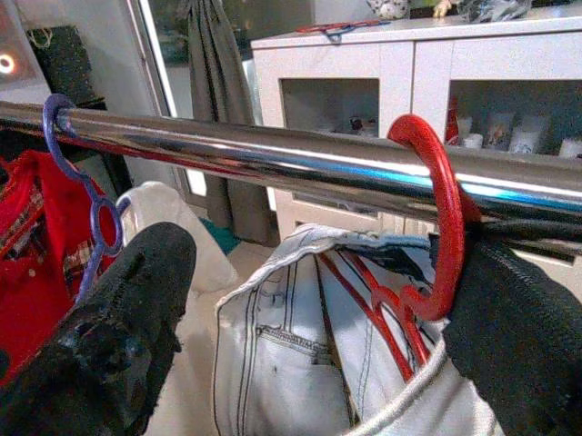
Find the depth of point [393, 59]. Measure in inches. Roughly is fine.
Roughly 25in.
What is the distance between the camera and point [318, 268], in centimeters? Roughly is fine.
It's about 26cm away.
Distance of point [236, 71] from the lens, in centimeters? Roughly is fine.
Estimated at 119cm.
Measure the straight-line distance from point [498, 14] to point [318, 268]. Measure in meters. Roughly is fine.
Around 0.52m, point to point.
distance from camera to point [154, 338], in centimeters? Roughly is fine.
7cm from the camera.
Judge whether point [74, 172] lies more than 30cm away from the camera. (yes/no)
No
